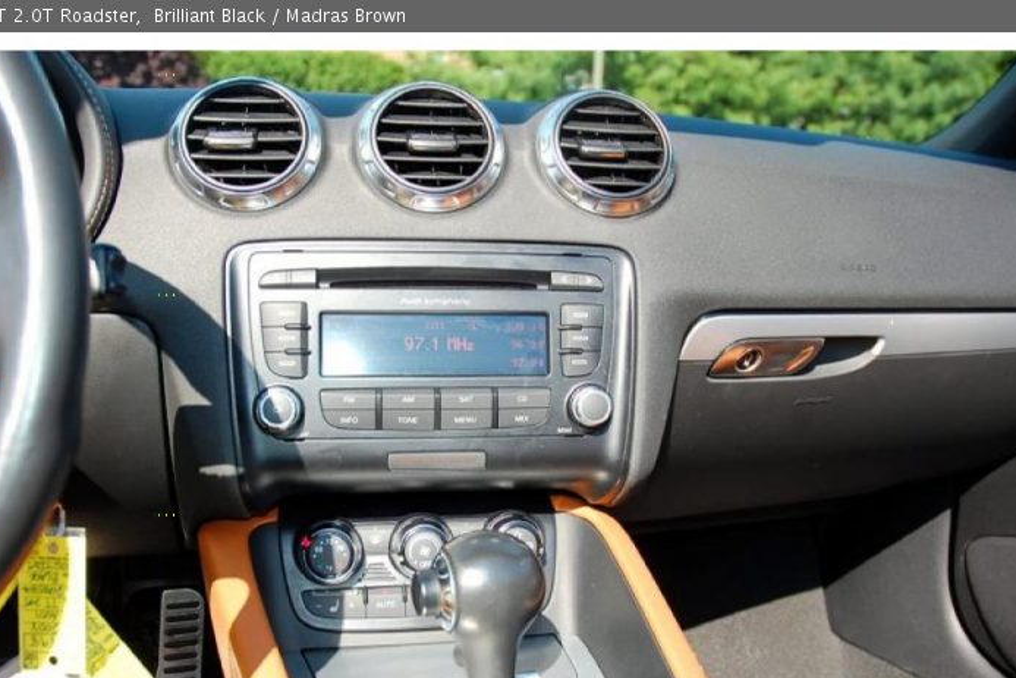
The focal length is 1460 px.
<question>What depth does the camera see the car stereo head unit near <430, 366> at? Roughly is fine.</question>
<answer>Close to 82 centimetres.</answer>
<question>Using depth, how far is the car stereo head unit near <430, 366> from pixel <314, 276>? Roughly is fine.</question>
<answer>Somewhere around 8 centimetres.</answer>
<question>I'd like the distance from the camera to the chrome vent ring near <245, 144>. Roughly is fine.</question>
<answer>About 78 centimetres from the camera.</answer>
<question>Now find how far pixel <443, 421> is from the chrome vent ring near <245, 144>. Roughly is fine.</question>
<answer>Approximately 19 centimetres.</answer>
